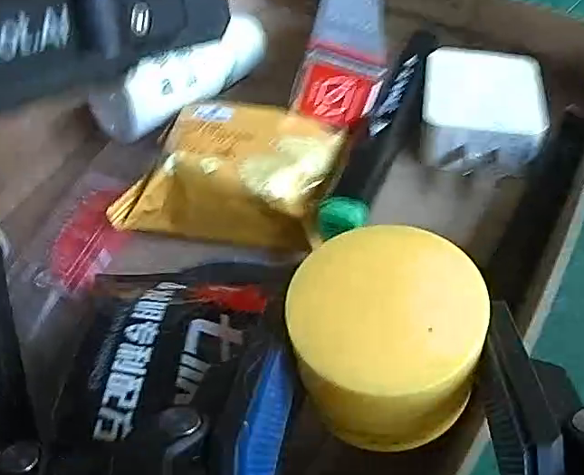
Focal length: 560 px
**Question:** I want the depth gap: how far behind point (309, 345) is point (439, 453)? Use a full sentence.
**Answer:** From the viewpoint, point (439, 453) is farther than point (309, 345) by approximately 41 millimeters.

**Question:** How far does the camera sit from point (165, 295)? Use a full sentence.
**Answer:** In this image, the depth of point (165, 295) is roughly 142 millimeters.

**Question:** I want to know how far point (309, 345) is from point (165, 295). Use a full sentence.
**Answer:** The distance from point (309, 345) to point (165, 295) is 55 millimeters.

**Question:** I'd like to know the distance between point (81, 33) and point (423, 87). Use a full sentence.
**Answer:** Measured in 3D, the distance from point (81, 33) to point (423, 87) is 160 millimeters.

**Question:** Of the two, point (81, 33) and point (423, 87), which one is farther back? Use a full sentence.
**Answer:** Of the two, point (81, 33) and point (423, 87), the farther is point (423, 87).

